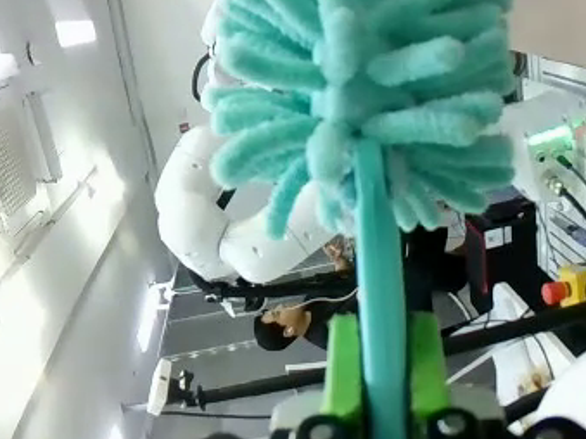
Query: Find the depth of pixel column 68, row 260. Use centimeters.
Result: Roughly 371.8 centimeters.
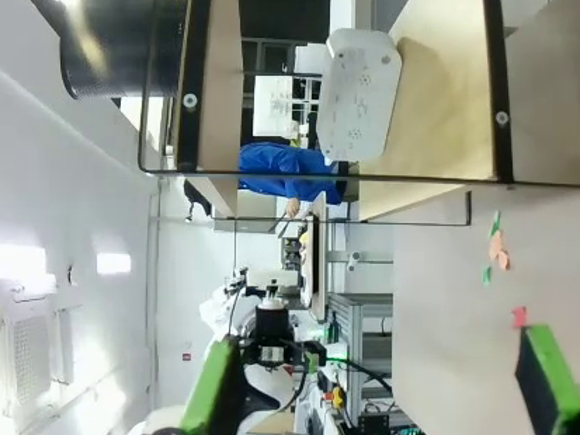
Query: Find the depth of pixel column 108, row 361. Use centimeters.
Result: Roughly 437.6 centimeters.
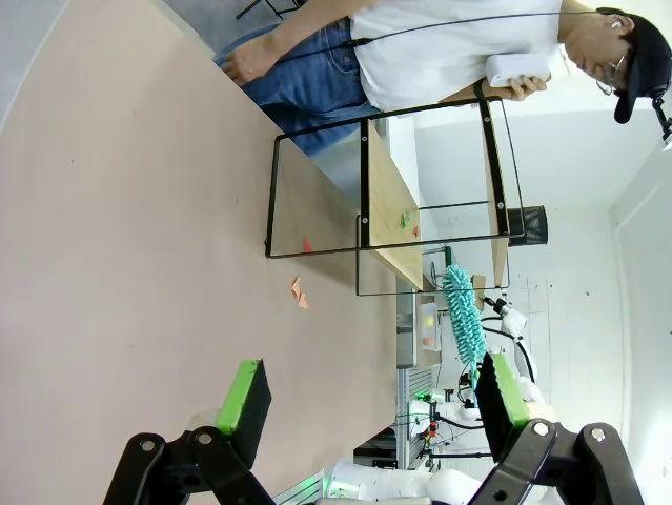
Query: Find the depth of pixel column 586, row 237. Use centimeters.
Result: Roughly 314.6 centimeters.
